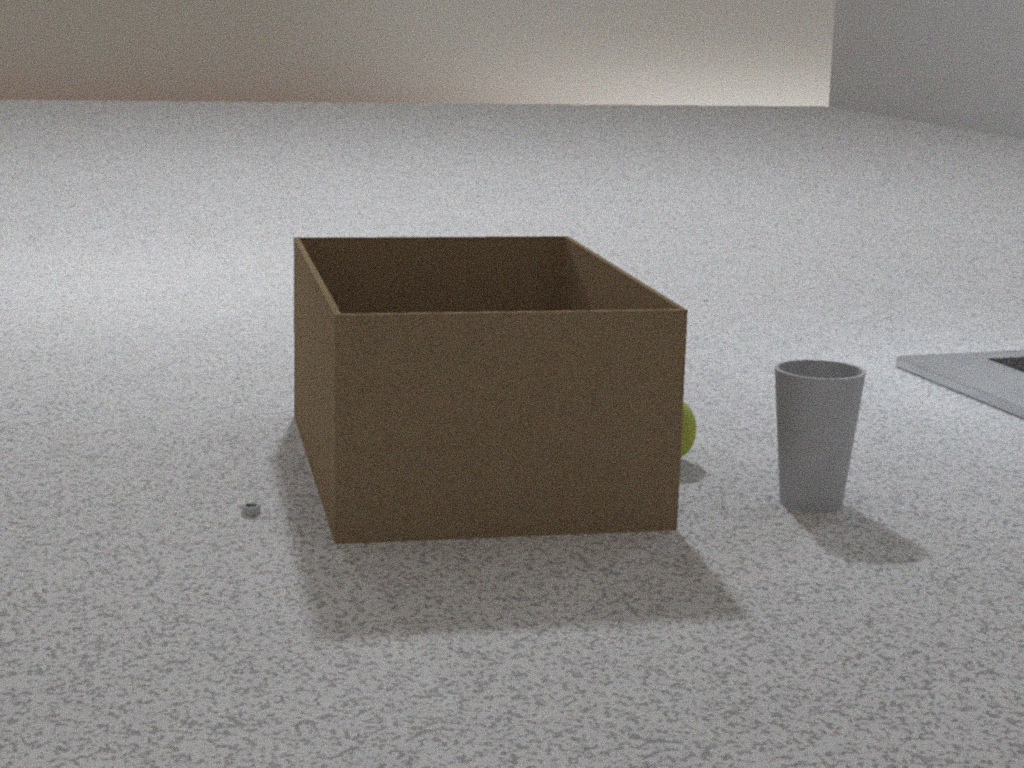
The estimated depth of the cup at (x=816, y=431) from the camera is 4 ft.
The z-distance from the camera to point (x=849, y=436) is 4 ft.
Point (x=691, y=391) has a depth from the camera of 6 ft.
The real-world distance between point (x=129, y=485) and the cup at (x=816, y=431) is approximately 2 ft.
A string stretched from point (x=384, y=229) to point (x=190, y=408) would measure 4 ft.
